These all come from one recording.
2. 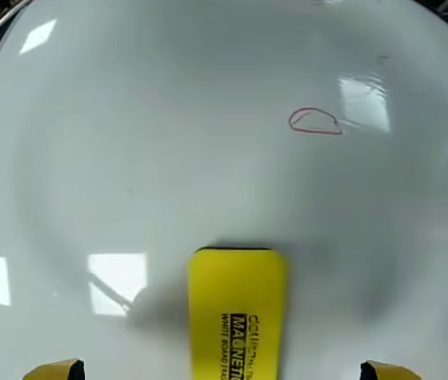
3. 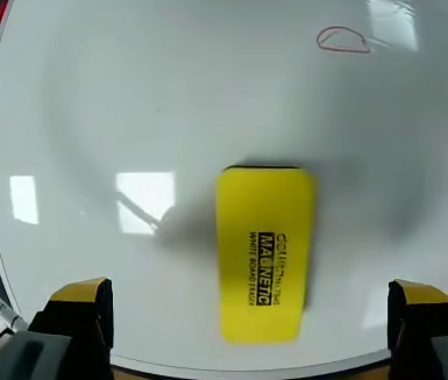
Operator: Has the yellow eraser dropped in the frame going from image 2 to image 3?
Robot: No.
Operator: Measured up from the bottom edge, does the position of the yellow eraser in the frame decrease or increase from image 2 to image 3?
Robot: Increase.
